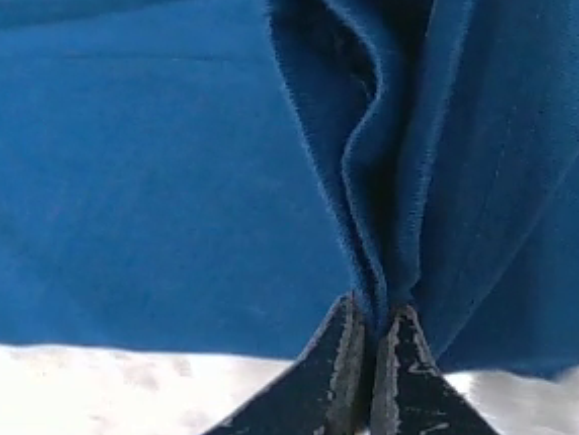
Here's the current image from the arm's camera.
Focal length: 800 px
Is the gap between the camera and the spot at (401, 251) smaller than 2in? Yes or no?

no

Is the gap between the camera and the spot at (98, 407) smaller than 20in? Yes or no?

yes

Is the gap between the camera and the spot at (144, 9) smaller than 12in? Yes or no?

yes

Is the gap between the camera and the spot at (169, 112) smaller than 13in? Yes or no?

yes

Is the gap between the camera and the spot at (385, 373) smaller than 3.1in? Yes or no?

no

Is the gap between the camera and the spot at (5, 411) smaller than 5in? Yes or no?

no

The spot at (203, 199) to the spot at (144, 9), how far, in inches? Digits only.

2.3

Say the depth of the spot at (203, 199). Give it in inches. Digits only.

9.3

